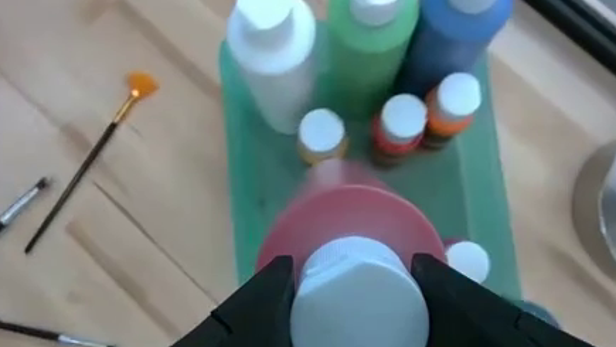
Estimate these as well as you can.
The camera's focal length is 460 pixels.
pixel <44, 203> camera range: 38.7 cm.
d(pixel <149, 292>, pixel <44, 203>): 11.8 cm.
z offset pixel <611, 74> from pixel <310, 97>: 6.4 cm.
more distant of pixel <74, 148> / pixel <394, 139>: Pixel <74, 148>.
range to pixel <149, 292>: 37.0 cm.
